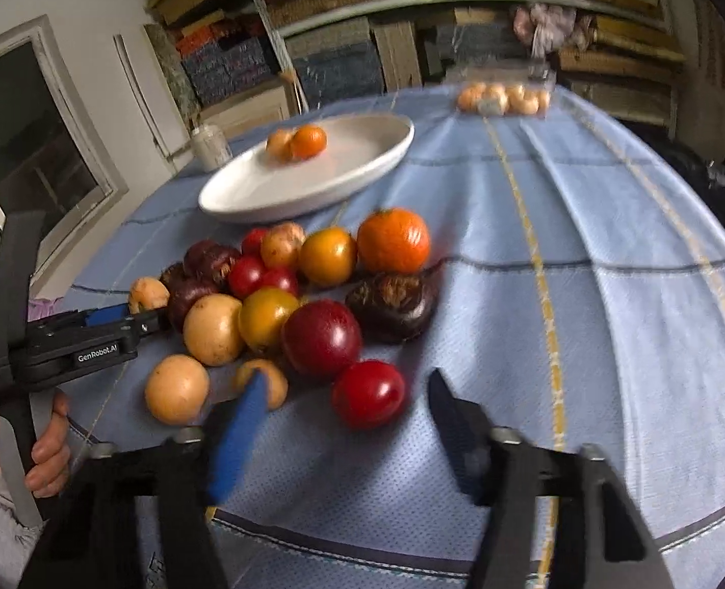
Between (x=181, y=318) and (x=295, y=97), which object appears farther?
(x=295, y=97)

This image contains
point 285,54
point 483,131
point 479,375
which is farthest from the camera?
point 285,54

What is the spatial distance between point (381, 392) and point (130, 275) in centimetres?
36.6

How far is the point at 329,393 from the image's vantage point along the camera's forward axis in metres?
0.152

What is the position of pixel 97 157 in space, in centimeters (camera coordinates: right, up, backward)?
(-122.8, 65.2, -96.5)

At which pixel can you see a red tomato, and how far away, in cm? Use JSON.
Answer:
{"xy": [368, 394], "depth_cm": 12.3}

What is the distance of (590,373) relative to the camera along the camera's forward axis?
0.120 meters

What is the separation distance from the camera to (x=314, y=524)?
0.105 meters

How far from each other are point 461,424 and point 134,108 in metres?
1.758

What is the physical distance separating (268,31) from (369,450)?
1.595 meters

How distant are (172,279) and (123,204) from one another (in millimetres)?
1338

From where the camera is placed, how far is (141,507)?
0.115 meters

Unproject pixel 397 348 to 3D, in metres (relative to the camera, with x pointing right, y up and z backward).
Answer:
(0.019, -0.028, -0.161)

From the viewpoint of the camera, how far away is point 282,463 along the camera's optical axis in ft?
0.426

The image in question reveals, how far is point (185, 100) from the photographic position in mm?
1286

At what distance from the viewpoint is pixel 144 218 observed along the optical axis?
1.481 ft

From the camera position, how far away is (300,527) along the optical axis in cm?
10.4

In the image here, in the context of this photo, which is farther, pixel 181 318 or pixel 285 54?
pixel 285 54
